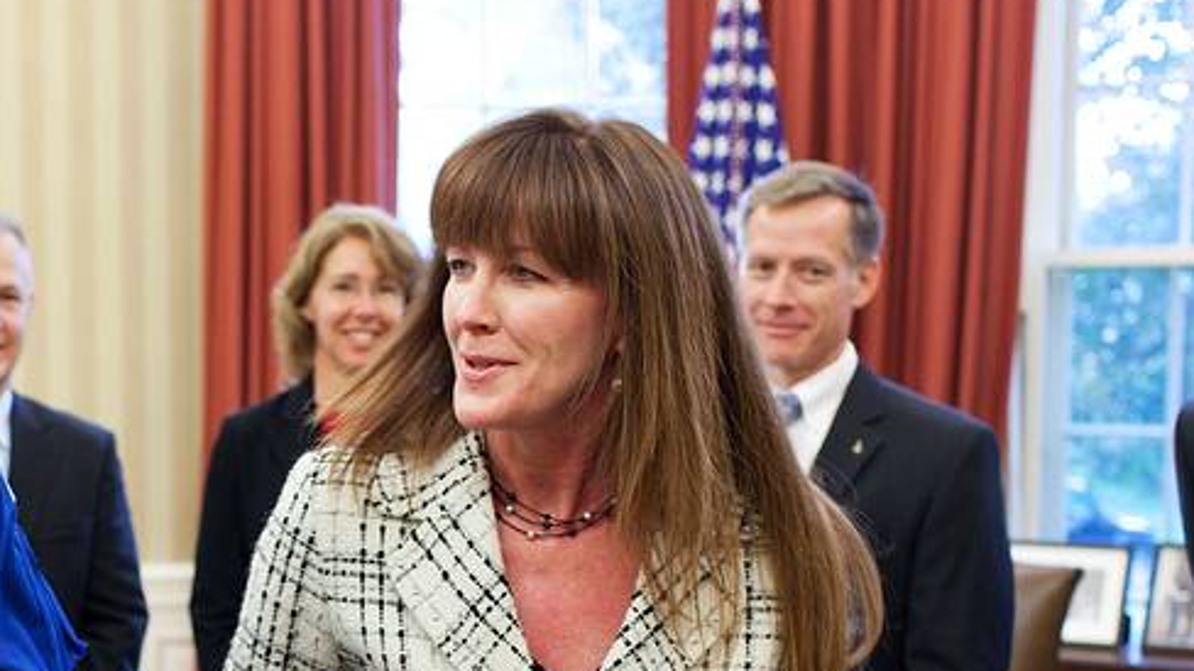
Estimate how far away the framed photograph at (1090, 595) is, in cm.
561.3
